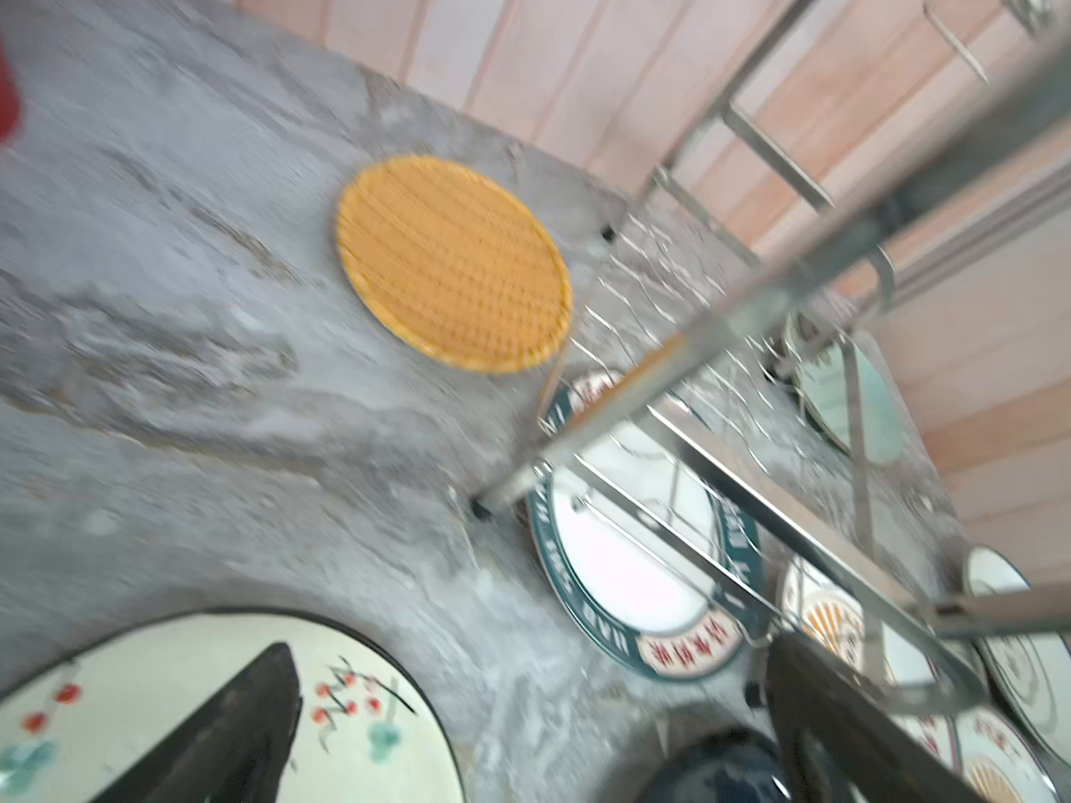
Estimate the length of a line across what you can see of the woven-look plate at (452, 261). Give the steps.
Real size ≈ 17.8 cm
Edge pixels: (347, 189), (561, 341)
Size in the image = √((561 − 347)² + (341 − 189)²) = 262 px
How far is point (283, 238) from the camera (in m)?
0.304
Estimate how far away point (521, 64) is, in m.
0.450
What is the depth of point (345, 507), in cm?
25.1
